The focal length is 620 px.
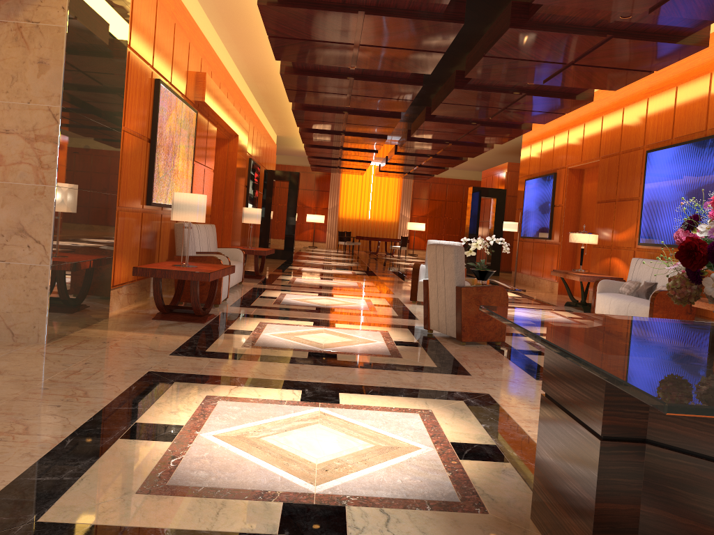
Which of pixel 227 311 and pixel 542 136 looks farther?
pixel 542 136

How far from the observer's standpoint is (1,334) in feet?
15.2

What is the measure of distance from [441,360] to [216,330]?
211 cm

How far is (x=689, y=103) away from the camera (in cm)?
847

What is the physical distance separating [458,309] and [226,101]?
666 cm

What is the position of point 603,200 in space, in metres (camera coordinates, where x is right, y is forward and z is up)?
(4.37, 10.94, 0.75)

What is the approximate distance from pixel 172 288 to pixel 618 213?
23.8 feet

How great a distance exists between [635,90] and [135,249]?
8.16 m

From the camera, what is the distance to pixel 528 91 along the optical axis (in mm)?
9435

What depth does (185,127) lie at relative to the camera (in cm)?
844

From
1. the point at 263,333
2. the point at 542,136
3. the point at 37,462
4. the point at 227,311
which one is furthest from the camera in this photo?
the point at 542,136

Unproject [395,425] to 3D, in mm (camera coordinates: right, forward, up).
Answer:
(207, 3373, -997)

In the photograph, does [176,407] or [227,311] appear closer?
[176,407]

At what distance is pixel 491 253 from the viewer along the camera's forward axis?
1767cm

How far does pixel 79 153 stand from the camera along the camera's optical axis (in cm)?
500

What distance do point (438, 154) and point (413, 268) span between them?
862 centimetres

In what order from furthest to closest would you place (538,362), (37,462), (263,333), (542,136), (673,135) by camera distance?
(542,136)
(673,135)
(263,333)
(538,362)
(37,462)

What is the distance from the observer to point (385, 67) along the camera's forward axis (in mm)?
8445

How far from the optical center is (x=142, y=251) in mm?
7085

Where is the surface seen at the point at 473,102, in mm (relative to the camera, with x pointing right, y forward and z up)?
(1915, 10190, 2323)

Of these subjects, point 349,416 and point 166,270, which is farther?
point 166,270

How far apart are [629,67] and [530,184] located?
737 cm

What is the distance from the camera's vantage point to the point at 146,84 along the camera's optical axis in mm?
6767
